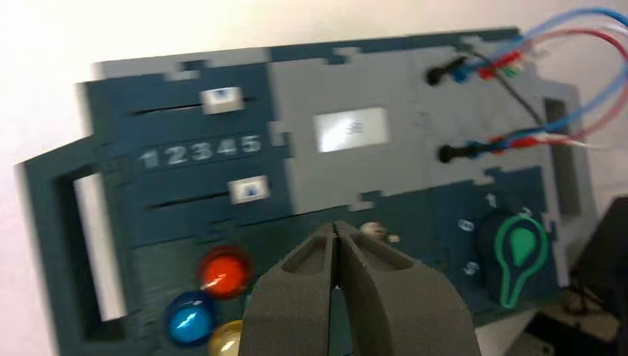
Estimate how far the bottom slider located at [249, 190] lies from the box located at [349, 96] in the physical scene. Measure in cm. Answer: 9.0
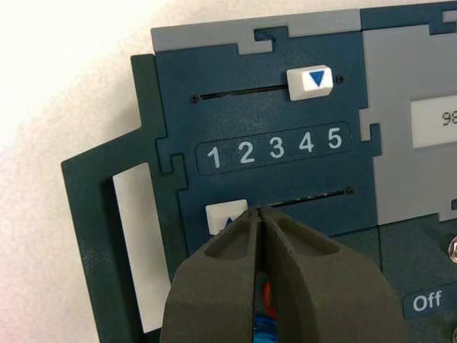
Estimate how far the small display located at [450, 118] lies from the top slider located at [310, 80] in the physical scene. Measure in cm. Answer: 8.8
